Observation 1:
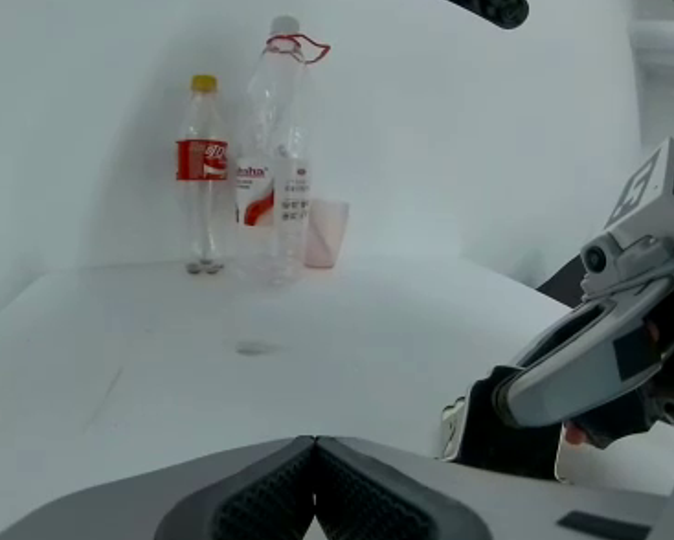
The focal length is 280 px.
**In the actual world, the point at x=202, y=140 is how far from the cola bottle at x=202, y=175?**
Roughly 4.0 cm

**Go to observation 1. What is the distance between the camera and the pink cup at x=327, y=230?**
Roughly 40.6 cm

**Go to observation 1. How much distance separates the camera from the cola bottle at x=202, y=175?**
Roughly 29.2 cm

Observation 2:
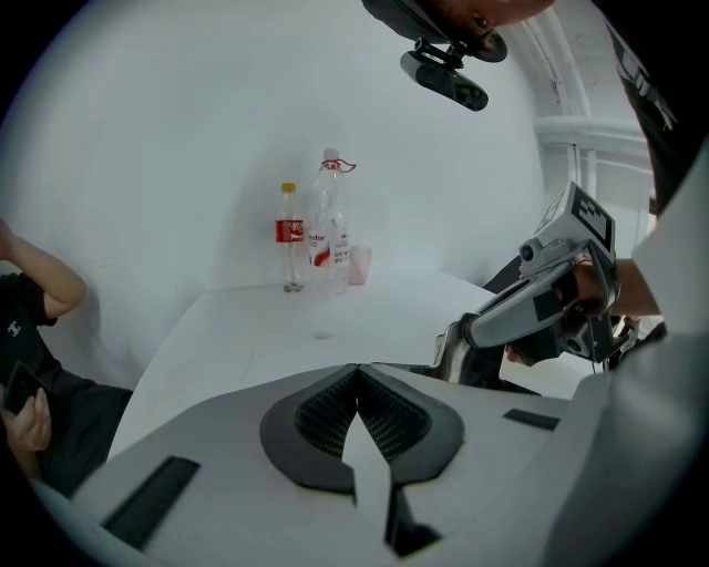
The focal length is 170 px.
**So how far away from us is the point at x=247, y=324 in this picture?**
Roughly 26.6 cm

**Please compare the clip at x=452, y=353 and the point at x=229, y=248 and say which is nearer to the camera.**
The clip at x=452, y=353

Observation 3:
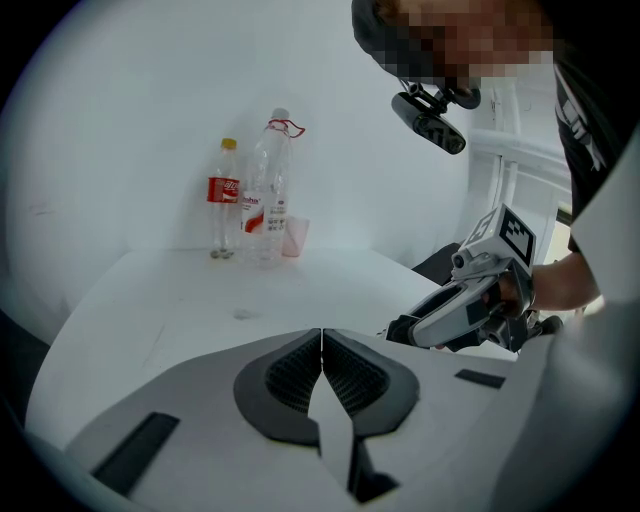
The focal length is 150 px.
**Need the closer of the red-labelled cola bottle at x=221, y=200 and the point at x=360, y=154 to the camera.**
The red-labelled cola bottle at x=221, y=200

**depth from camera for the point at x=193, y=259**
Roughly 26.3 cm

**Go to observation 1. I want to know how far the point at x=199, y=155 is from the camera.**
Roughly 28.4 cm

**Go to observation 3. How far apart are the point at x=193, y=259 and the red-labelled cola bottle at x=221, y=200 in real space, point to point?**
Roughly 14.0 cm

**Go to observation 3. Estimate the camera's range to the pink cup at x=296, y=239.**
Roughly 37.4 cm

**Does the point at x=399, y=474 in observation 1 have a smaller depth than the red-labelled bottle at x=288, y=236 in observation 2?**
Yes

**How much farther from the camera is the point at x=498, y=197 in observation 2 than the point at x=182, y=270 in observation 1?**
29.5 cm

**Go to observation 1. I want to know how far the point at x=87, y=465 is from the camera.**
Roughly 8.5 cm

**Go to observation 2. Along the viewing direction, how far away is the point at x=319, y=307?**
Roughly 34.1 cm

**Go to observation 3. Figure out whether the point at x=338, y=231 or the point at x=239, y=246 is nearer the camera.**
The point at x=239, y=246

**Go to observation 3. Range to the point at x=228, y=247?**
Roughly 30.6 cm

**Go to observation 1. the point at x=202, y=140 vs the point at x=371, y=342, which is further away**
The point at x=202, y=140

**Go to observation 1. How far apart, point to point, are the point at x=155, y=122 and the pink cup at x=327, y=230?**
Roughly 27.2 cm

